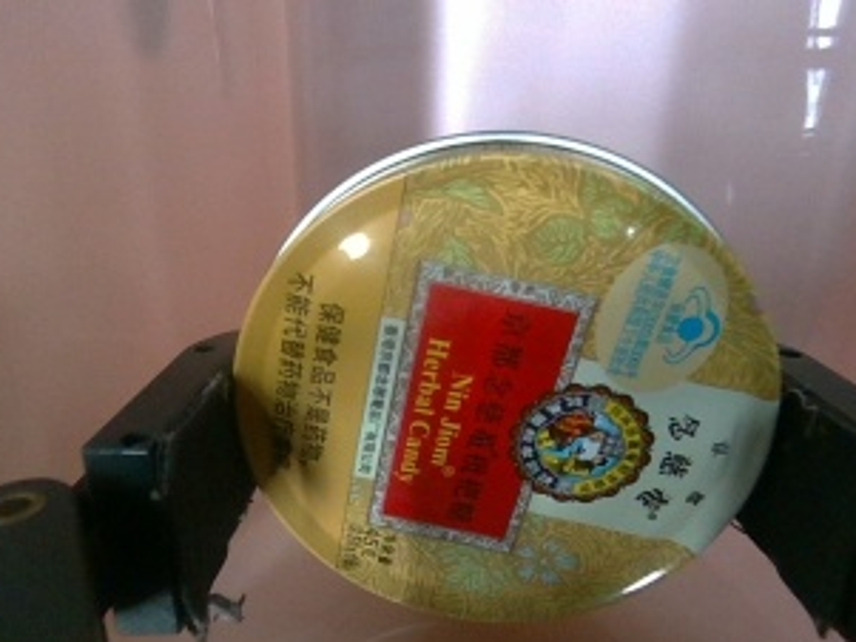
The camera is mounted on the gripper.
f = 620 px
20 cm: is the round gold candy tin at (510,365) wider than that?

no

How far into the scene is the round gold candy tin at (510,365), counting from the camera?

The round gold candy tin at (510,365) is at a depth of 7.6 cm.

